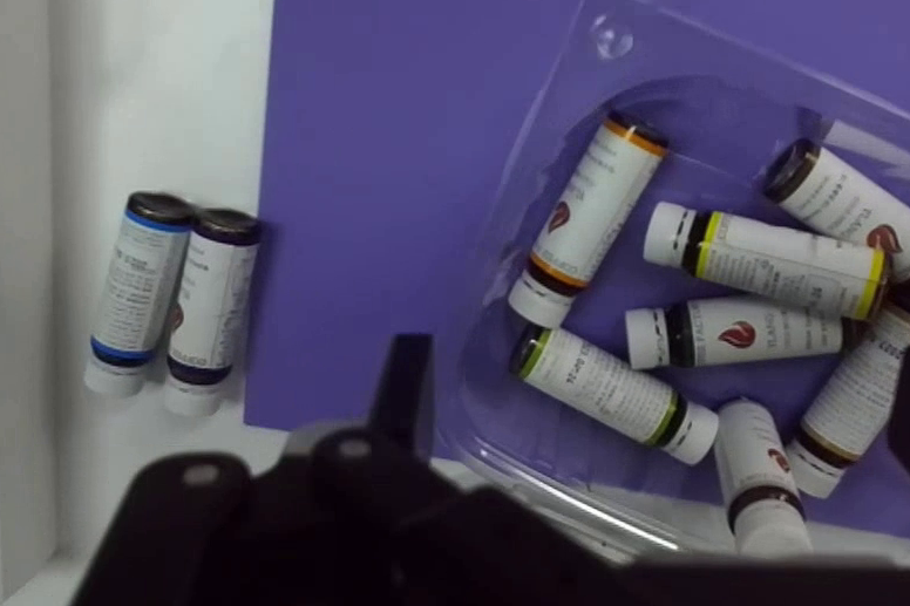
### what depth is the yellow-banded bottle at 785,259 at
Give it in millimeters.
The camera is 281 millimeters from the yellow-banded bottle at 785,259.

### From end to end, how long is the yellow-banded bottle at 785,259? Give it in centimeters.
Approximately 7.8 centimeters.

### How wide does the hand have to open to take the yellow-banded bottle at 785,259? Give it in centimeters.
Close to 2.3 centimeters.

